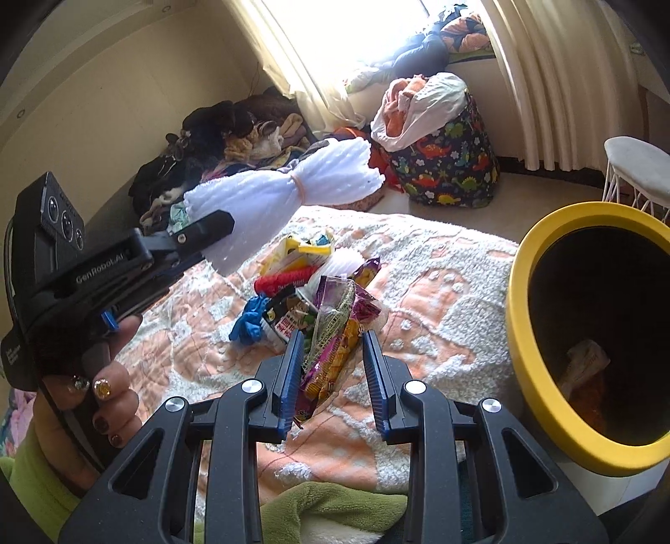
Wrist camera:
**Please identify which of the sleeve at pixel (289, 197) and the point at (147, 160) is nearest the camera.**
the sleeve at pixel (289, 197)

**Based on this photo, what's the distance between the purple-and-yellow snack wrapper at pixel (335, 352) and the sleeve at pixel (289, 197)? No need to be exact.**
11 centimeters

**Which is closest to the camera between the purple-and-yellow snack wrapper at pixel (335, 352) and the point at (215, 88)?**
the purple-and-yellow snack wrapper at pixel (335, 352)

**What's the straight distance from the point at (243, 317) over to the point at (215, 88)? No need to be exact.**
262 centimeters

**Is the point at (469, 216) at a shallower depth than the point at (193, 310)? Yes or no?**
no

